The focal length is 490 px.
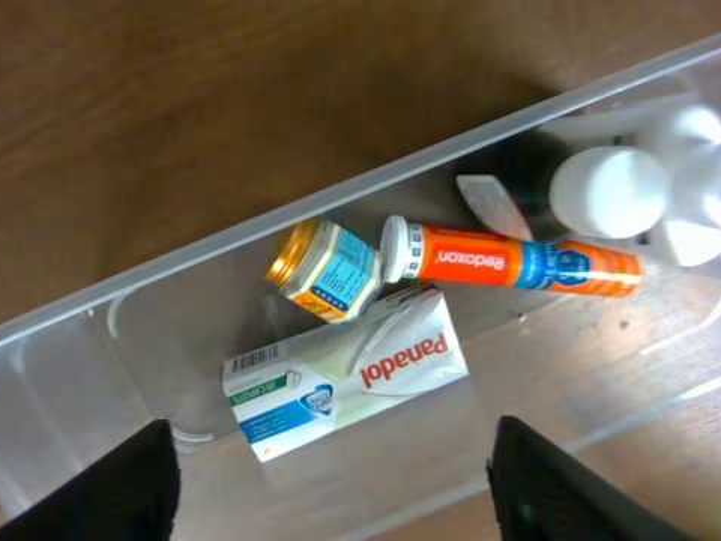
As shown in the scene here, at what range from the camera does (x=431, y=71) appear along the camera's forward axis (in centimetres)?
25.5

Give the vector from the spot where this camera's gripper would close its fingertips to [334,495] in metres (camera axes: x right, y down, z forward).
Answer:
(-0.012, 0.108, 0.210)

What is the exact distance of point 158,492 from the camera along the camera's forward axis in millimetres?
84

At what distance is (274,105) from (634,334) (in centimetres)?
25.7

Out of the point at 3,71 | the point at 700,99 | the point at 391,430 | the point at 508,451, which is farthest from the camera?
the point at 391,430

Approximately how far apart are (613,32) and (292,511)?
0.334 m

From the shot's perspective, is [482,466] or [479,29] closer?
[479,29]

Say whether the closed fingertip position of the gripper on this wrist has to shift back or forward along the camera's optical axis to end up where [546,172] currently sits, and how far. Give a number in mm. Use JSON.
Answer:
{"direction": "forward", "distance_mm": 93}

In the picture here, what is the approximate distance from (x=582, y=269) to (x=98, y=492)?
0.813 ft

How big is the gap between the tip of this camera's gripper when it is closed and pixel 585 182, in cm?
11.9

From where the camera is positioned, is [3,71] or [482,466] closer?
[3,71]

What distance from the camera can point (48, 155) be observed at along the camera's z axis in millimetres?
237

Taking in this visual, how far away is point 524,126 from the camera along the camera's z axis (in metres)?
0.168

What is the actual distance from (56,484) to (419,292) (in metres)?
0.183

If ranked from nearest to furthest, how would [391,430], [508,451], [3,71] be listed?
1. [508,451]
2. [3,71]
3. [391,430]

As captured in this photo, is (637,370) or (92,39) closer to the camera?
(92,39)

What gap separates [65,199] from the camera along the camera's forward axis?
24.3cm

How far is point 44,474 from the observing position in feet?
0.624

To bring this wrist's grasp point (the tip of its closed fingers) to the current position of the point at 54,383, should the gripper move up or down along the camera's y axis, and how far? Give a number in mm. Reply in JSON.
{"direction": "down", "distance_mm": 29}

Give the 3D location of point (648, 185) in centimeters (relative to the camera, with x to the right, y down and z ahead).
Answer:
(9.3, -2.7, 16.1)

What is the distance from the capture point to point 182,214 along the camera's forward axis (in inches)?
9.90

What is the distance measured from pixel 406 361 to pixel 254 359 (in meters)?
0.080

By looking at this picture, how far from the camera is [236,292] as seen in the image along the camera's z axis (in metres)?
0.265

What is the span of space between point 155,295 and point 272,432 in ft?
0.315

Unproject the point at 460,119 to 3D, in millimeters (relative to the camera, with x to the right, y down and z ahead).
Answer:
(53, -80, 262)

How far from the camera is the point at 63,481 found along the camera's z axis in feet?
0.650

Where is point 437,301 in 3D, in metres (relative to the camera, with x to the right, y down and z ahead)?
(0.039, 0.016, 0.249)
